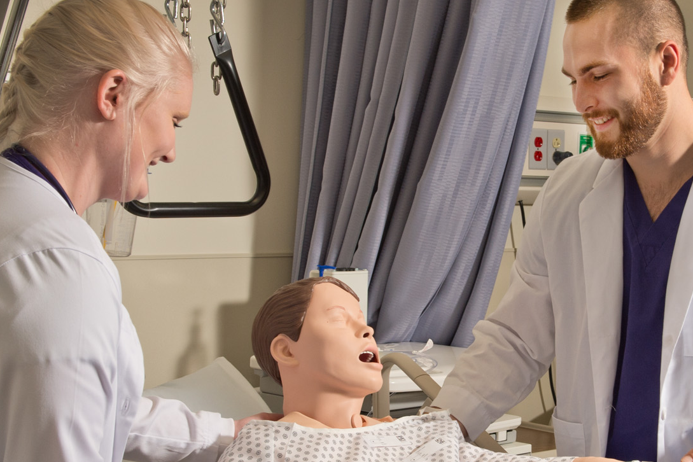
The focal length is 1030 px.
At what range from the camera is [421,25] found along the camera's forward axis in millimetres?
2604

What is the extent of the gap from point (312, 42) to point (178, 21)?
0.73 meters

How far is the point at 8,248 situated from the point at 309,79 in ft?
6.07

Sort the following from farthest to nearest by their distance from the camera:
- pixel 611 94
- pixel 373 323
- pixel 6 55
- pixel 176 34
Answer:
1. pixel 373 323
2. pixel 6 55
3. pixel 611 94
4. pixel 176 34

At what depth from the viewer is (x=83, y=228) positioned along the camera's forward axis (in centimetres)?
121

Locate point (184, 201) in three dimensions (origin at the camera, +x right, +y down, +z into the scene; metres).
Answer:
(-0.41, -0.07, 2.78)

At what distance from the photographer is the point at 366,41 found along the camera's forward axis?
2.80 meters

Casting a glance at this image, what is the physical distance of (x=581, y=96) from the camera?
184 cm

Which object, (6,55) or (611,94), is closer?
(611,94)

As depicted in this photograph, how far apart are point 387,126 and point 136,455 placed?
1.22m

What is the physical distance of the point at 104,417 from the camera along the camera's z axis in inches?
45.6

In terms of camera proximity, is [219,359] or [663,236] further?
[219,359]

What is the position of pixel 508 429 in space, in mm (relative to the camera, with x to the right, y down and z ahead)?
(386, 474, 2424)

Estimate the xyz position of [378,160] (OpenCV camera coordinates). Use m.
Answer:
(0.09, -0.18, 2.71)

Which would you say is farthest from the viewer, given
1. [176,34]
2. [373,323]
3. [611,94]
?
[373,323]

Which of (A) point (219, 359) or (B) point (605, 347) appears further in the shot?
(A) point (219, 359)

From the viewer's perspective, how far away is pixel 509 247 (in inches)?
142

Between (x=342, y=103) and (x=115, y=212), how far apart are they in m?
0.73

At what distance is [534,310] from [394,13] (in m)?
1.03

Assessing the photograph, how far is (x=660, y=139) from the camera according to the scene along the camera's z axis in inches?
72.5

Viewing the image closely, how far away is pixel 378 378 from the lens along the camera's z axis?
199 centimetres

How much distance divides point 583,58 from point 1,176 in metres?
1.03

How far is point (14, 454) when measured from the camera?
1122 mm
